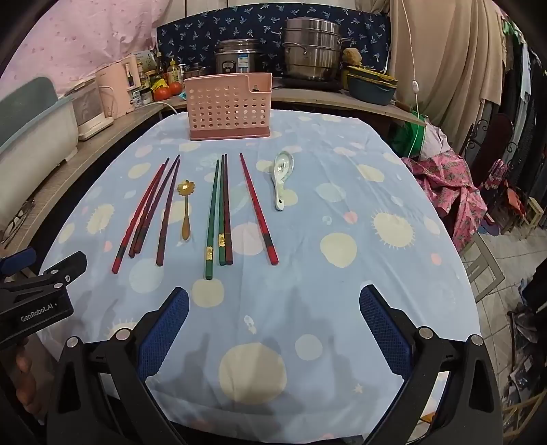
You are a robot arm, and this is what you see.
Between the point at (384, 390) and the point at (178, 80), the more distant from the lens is the point at (178, 80).
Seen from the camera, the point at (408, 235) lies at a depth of 253 mm.
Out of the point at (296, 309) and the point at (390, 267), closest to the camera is the point at (296, 309).
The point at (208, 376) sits 139 mm from the camera.
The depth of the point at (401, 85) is 855 mm.
